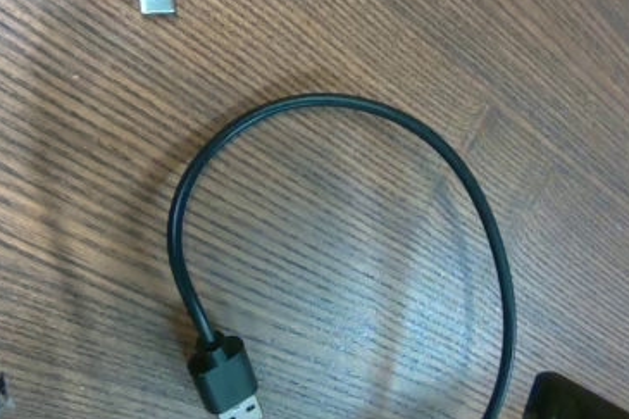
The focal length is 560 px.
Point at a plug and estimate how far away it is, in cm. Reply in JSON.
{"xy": [221, 369], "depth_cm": 14.2}
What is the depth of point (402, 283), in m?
0.172
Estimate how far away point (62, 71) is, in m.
0.122
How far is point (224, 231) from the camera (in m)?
0.145
